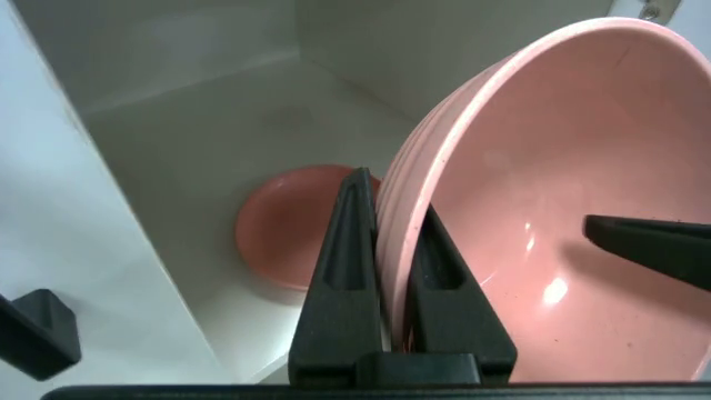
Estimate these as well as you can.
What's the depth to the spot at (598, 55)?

Approximately 11.8 centimetres.

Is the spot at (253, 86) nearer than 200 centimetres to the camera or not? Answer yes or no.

Yes.

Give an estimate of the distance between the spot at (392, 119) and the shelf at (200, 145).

Approximately 29.5 centimetres.

